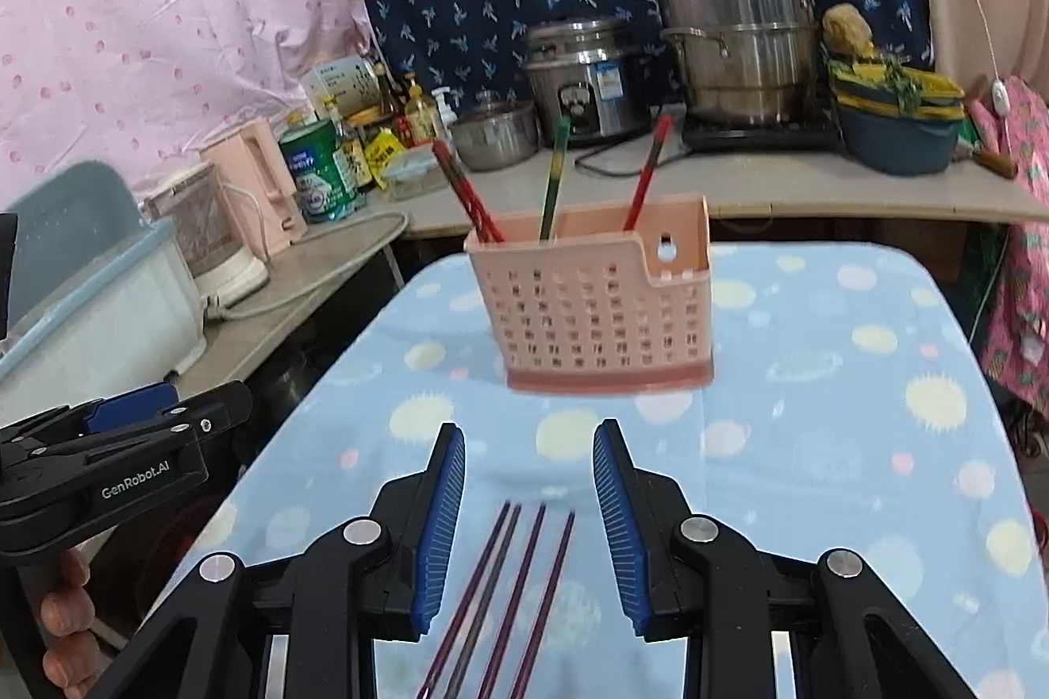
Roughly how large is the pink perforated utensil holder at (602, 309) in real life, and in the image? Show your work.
True span ≈ 17.7 cm
Edges: (487, 308), (710, 289)
Span in pixels = √((710 - 487)² + (308 - 289)²) = 224 px
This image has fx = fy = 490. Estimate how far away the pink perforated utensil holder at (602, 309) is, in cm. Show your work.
Depth = focal length × true span / span in pixels = 490 × 17.7 / 224 = 38.7 cm
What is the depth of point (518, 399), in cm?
43.3
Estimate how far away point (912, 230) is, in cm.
57.7
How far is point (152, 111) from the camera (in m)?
0.648
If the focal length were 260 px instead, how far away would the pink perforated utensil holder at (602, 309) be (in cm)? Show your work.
Depth = focal length × true span / span in pixels = 260 × 17.7 / 224 = 20.5 cm
